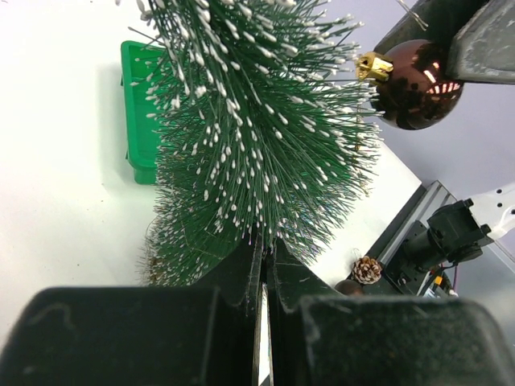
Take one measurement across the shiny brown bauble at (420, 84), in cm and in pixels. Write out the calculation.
Actual span ≈ 3.4 cm
Edges: (408, 130), (431, 43)
Span in pixels = sqrt((431 - 408)^2 + (130 - 43)^2) = 90 px
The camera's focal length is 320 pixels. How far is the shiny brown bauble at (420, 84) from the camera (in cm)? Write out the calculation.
Distance from the camera = focal length * actual span / span in pixels = 320 * 3.4 / 90 = 12.1 cm
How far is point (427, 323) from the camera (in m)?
0.031
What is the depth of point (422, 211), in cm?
70.8
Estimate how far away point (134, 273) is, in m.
0.364
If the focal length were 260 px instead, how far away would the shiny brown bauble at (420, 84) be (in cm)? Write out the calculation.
Distance from the camera = focal length * actual span / span in pixels = 260 * 3.4 / 90 = 9.8 cm
